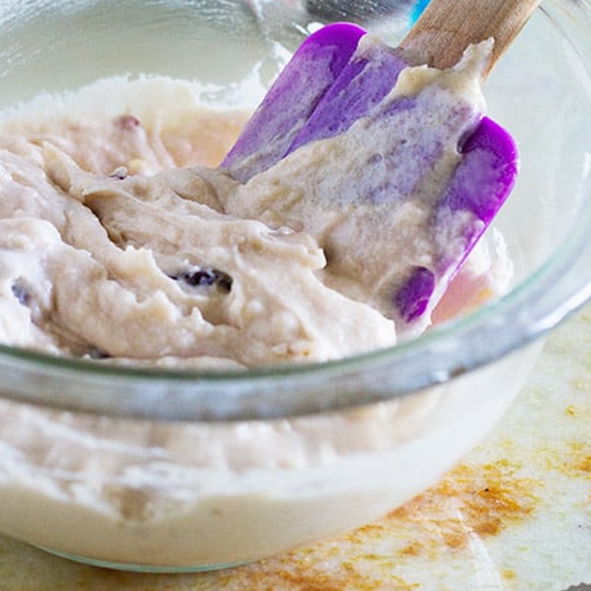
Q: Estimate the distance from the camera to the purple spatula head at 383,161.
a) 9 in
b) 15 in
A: b
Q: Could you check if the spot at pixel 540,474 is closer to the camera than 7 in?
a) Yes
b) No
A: b
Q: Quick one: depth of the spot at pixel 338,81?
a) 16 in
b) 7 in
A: a
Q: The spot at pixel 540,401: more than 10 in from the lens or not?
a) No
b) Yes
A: b
